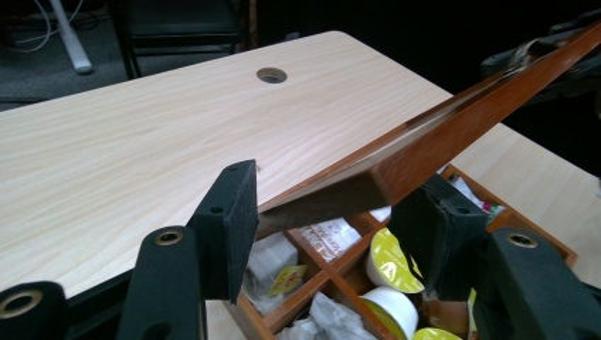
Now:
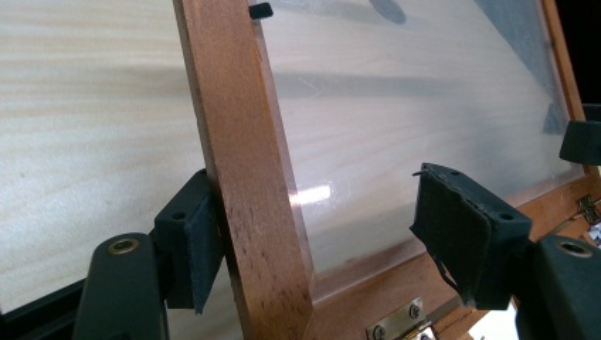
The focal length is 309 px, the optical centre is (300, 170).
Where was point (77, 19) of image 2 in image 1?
[108, 162]
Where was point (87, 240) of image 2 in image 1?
[140, 241]
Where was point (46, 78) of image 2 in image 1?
[105, 190]
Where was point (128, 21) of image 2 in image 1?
[128, 153]
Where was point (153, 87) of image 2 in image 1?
[148, 176]
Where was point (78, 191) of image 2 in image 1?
[132, 226]
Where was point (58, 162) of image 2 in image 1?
[121, 218]
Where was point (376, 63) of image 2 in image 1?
[266, 114]
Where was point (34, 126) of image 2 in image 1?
[108, 209]
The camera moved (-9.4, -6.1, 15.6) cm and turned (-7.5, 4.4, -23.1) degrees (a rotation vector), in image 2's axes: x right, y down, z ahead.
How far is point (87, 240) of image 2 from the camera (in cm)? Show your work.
Match in image 1: (140, 241)
Lens distortion: small
Corrected for the turn = (140, 241) rotated by (7.5, -4.4, 23.1) degrees = (103, 127)
Parallax in y = 127 - 240 = -113 px
Pixels from centre = 127 - 170 = -43 px
Depth = (focal length × move down - pixels from centre × move ahead) / parallax = (309 × (-6.1) - (-43) × 15.6) / (-113) = (-1884.9 - (-670.8)) / (-113) = -1214.1 / (-113) = 10.7 cm
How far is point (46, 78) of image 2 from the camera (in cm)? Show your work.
Match in image 1: (105, 190)
Lens distortion: small
Corrected for the turn = (105, 190) rotated by (7.5, -4.4, 23.1) degrees = (84, 62)
Parallax in x = 84 - 46 = 38 px
Pixels from centre = 84 - 300 = -216 px
Depth = (focal length × move right - pixels from centre × move ahead) / parallax = (309 × (-9.4) - (-216) × 15.6) / 38 = (-2904.6 - (-3369.6)) / 38 = 465 / 38 = 12.2 cm
